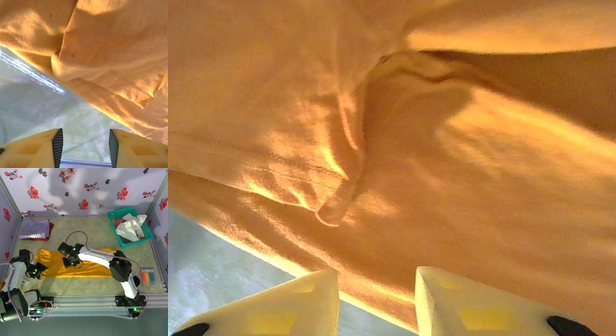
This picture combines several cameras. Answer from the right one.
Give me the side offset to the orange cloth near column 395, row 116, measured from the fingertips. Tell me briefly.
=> Just about 0.4 inches right.
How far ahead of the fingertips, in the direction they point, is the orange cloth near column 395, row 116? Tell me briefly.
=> 2.8 inches from the fingertips.
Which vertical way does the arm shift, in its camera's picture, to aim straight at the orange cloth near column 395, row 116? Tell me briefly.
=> Should be up.
